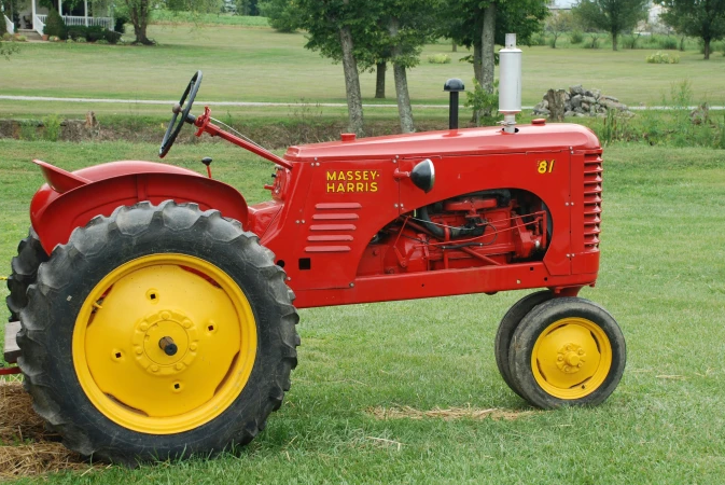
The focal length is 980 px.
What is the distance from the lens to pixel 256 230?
16.4 feet

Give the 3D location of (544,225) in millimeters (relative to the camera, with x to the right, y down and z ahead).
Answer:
(999, -92, 5381)

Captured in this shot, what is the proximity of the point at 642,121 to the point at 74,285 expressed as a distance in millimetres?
22432

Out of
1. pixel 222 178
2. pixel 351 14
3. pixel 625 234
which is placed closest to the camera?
pixel 625 234

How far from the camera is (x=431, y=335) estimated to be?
7409 millimetres

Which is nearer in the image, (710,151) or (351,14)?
(710,151)

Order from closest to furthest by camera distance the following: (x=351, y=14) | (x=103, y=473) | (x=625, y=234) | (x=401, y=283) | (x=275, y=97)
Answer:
1. (x=103, y=473)
2. (x=401, y=283)
3. (x=625, y=234)
4. (x=351, y=14)
5. (x=275, y=97)

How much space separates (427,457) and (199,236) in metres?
1.40

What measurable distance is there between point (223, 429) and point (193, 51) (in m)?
49.9

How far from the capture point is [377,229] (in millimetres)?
5024

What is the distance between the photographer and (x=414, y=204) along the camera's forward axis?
507 centimetres

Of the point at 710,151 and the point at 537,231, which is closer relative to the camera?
the point at 537,231

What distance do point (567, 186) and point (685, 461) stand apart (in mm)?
1652

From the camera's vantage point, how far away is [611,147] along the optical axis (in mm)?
21713

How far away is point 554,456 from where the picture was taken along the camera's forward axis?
14.3ft

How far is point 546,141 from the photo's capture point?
5277 mm

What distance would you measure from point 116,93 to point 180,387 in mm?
29993

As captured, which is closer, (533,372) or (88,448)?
(88,448)

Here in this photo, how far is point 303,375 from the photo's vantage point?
603cm

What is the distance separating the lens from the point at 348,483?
4008 mm

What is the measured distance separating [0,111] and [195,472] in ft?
76.8

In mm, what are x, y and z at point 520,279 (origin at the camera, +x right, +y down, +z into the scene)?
(856, 201, 5302)

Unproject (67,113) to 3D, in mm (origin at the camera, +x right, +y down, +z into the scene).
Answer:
(-7734, -3373, 25562)
